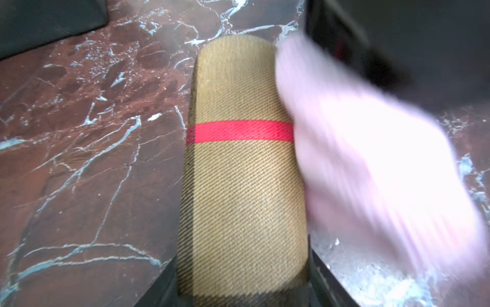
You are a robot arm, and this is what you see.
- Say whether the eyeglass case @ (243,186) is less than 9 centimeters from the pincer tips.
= Yes.
